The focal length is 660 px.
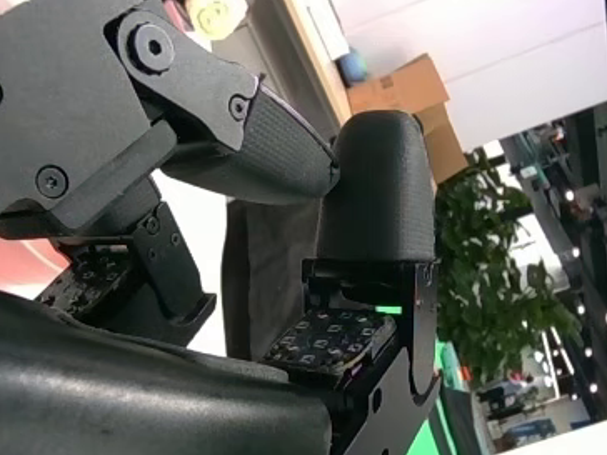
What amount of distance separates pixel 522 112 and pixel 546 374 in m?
2.67

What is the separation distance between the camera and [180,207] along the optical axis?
2.144ft

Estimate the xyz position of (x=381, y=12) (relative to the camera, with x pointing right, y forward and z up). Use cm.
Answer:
(28.2, 238.5, 77.6)

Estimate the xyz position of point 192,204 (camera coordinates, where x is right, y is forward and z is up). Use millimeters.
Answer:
(-113, 684, 24)

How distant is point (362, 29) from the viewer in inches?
95.15

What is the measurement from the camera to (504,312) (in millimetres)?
3882

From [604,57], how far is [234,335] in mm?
2187

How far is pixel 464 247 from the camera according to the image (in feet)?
13.69

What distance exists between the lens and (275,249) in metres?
1.08

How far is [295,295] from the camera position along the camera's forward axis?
1023 millimetres

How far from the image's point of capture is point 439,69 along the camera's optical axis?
8.302ft

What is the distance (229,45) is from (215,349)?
1613 mm

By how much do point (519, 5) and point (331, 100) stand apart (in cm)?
87.1

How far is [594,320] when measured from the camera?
497.3 cm

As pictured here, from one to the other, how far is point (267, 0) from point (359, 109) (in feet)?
1.66

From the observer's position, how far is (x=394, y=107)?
2.26 meters

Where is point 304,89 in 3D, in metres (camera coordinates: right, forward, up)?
(0.005, 2.165, 0.450)
